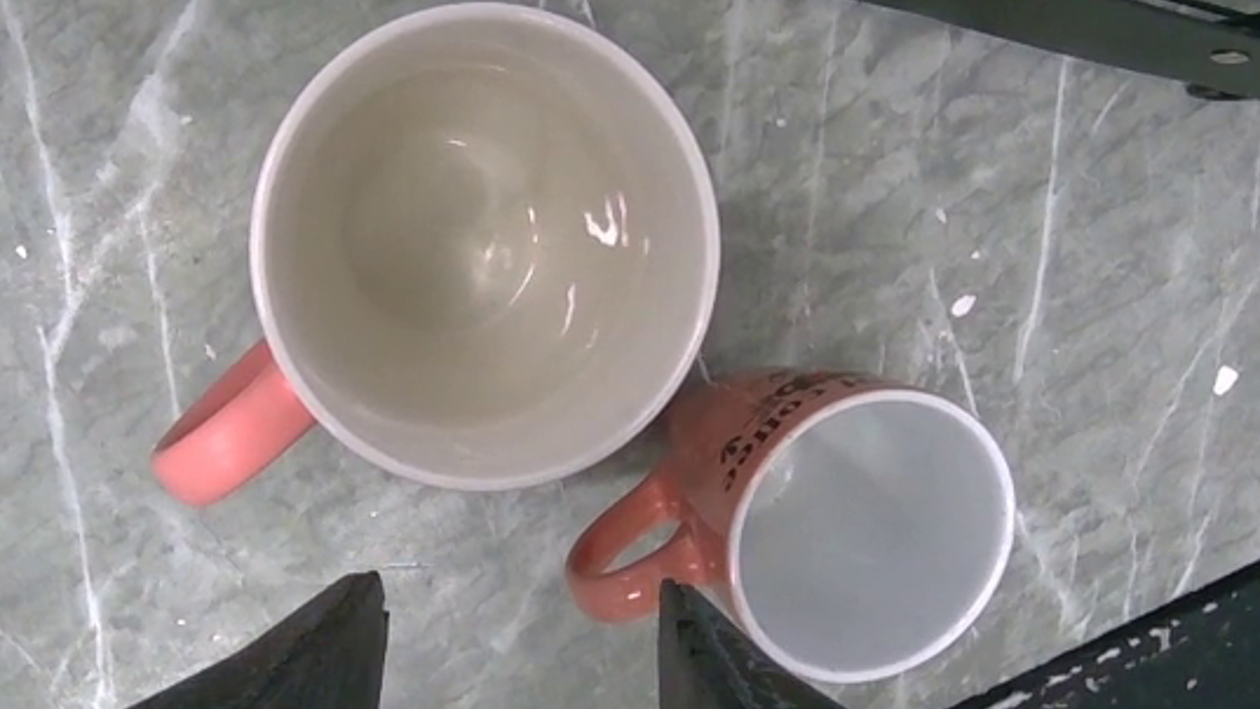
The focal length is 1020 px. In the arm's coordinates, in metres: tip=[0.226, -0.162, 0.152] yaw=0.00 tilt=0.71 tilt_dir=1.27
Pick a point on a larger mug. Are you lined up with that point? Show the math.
Larger mug: at (484, 205)
Going straight down, the gripper lands at: (419, 437)
Offset right in the picture ≈ 0.018 m
Offset up in the picture ≈ 0.063 m
Picture right, in the arm's axes = (cos(yaw), sin(yaw)) = (cos(0.00), sin(0.00)) = (1.000, 0.000)
Picture up, in the arm's axes = (-sin(yaw), cos(yaw)) = (0.000, 1.000)
Move = offset right · picture right + offset up · picture up = 0.018 · (1.000, 0.000) + 0.063 · (0.000, 1.000) = (0.018, 0.063) m
Target = tip + move = (0.226, -0.162) + (0.018, 0.063) = (0.244, -0.099) m
Distance to move = √(0.018² + 0.063²) = 0.066 m
Lined up (within 0.02 m)? 0.066 ≥ 0.02, so no
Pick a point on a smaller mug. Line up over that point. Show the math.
Smaller mug: at (829, 487)
Going straight down, the gripper lands at: (419, 437)
Offset right in the picture ≈ 0.115 m
Offset up in the picture ≈ -0.014 m
Picture right, in the arm's axes = (cos(yaw), sin(yaw)) = (cos(0.00), sin(0.00)) = (1.000, 0.000)
Picture up, in the arm's axes = (-sin(yaw), cos(yaw)) = (0.000, 1.000)
Move = offset right · picture right + offset up · picture up = 0.115 · (1.000, 0.000) + (-0.014) · (0.000, 1.000) = (0.115, -0.014) m
Target = tip + move = (0.226, -0.162) + (0.115, -0.014) = (0.341, -0.176) m
Distance to move = √(0.115² + (-0.014)²) = 0.116 m
Lined up before moving (within 0.02 m)? 0.116 ≥ 0.02, so no
